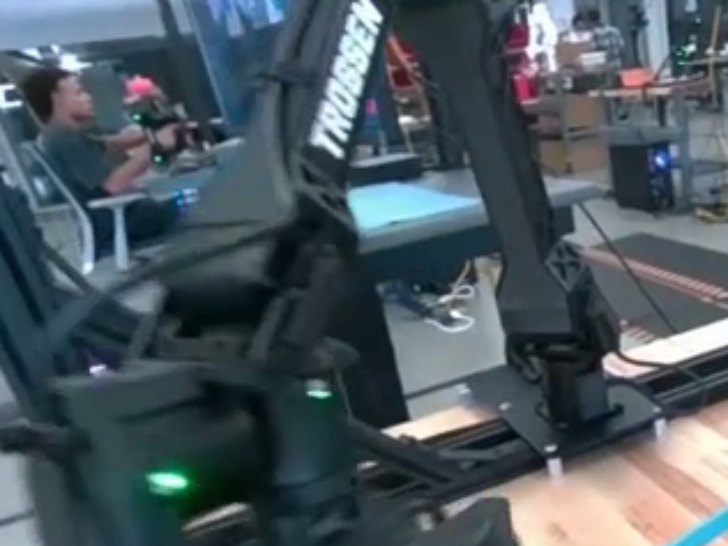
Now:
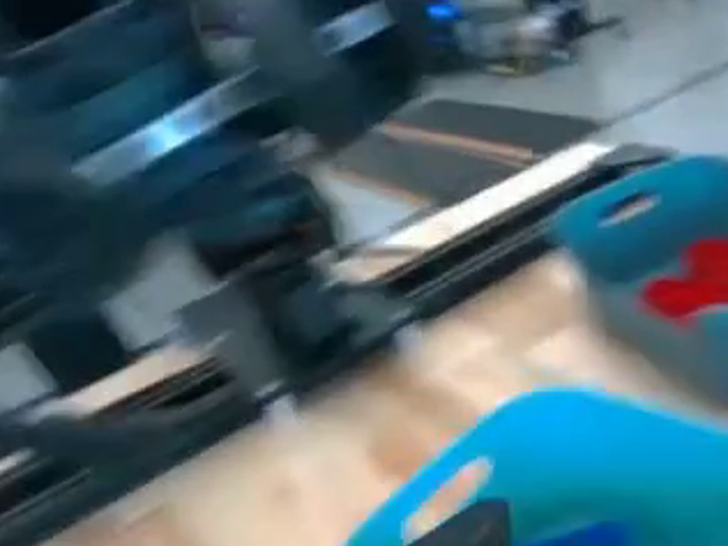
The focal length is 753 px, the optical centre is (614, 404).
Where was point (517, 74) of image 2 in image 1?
[720, 220]
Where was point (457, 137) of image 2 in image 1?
[656, 268]
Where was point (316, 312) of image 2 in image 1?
[596, 395]
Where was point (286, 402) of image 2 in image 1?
[558, 462]
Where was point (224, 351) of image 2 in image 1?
[509, 414]
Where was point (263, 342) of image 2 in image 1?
[543, 412]
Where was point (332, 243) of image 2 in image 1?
[618, 345]
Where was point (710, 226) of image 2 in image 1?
out of view
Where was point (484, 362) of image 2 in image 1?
[724, 459]
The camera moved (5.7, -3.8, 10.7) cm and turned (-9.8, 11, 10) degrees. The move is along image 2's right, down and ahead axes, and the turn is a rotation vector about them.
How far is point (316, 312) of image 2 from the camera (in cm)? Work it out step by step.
In image 1: (596, 395)
Lens distortion: small
Corrected for the turn = (596, 395) rotated by (9.8, -11, -10) degrees = (435, 280)
Disparity in x = 435 - 316 = 119 px
Pixels from centre = 435 - 614 = -179 px
Depth = (focal length * move right - pixels from centre * move ahead) / disparity = (753 * 5.7 - (-179) * 10.7) / 119 = (4292.1 - (-1915.3)) / 119 = 6207.4 / 119 = 52.2 cm
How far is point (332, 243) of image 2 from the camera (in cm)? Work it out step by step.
In image 1: (618, 345)
Lens distortion: small
Corrected for the turn = (618, 345) rotated by (9.8, -11, -10) degrees = (448, 223)
Disparity in x = 448 - 332 = 116 px
Pixels from centre = 448 - 614 = -166 px
Depth = (focal length * move right - pixels from centre * move ahead) / disparity = (753 * 5.7 - (-166) * 10.7) / 116 = (4292.1 - (-1776.2)) / 116 = 6068.3 / 116 = 52.3 cm
